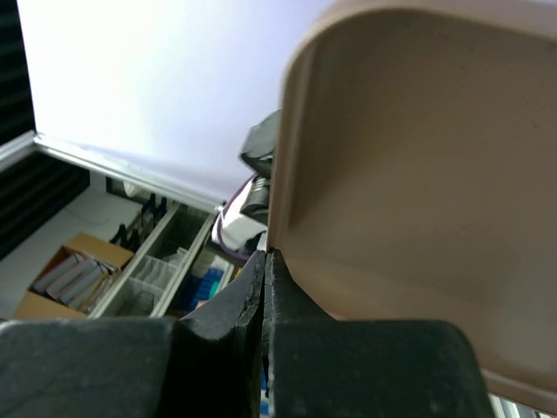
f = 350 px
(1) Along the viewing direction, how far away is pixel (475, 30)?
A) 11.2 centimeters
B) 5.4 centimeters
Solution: A
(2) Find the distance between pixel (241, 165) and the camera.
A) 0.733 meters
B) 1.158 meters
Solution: A
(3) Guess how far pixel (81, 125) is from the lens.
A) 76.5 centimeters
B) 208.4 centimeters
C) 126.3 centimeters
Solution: A
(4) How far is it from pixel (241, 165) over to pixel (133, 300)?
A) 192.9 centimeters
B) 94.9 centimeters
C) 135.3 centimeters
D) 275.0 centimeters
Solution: C
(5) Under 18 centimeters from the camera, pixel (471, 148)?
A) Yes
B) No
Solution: A
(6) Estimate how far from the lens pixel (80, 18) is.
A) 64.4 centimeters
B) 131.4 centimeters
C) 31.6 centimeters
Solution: A
